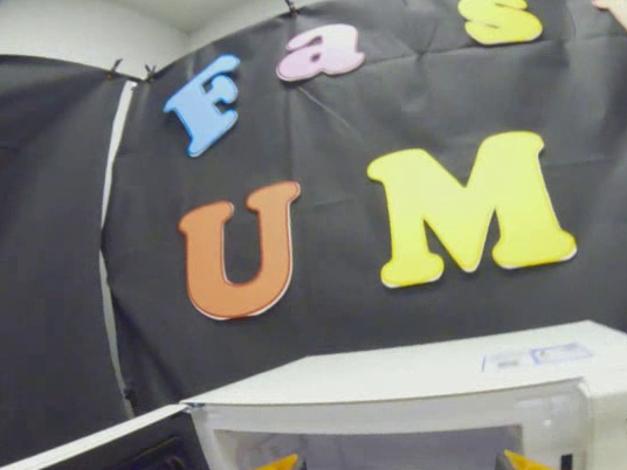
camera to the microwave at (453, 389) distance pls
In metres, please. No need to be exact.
0.23 m
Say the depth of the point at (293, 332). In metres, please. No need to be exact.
0.69 m
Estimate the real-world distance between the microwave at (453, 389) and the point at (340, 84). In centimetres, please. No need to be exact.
80 cm
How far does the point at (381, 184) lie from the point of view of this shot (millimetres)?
719 mm
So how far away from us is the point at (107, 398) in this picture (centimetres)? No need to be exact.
69 cm
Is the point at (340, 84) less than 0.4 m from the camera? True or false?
false
